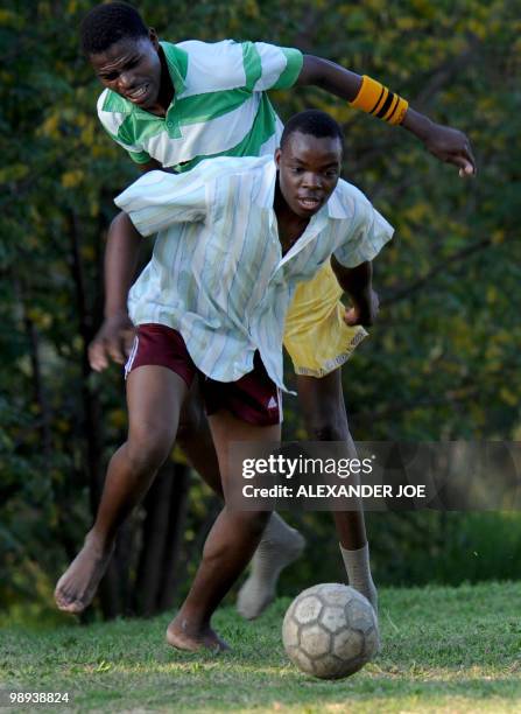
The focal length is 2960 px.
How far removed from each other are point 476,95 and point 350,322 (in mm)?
14150

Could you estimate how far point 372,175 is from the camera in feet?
82.2

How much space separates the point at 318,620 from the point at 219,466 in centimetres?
133

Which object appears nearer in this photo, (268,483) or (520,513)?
(268,483)

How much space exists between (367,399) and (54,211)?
496cm

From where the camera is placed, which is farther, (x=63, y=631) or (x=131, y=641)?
(x=63, y=631)

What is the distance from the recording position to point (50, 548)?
24594 millimetres

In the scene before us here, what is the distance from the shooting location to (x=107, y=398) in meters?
23.0

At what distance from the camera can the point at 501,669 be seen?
10117 mm

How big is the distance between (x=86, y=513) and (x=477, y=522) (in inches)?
159

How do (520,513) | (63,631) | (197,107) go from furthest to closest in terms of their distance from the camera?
(520,513) → (63,631) → (197,107)

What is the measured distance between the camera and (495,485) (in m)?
15.2

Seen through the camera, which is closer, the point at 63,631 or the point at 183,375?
the point at 183,375

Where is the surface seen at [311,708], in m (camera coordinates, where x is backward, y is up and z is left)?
(-8.27, -0.98, -0.14)

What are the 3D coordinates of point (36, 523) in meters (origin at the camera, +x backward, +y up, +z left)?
(-23.95, -1.34, 1.81)

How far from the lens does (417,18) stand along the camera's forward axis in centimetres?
2323

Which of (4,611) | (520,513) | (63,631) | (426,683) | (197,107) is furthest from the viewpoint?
(4,611)

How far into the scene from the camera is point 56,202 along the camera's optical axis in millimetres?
20047

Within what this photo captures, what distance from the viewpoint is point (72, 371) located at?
24.1 m

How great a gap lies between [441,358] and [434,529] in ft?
4.90

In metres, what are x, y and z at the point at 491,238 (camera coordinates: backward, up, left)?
(-25.11, 1.00, -1.96)

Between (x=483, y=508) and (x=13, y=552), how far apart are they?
5.34m

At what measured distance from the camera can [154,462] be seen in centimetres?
995
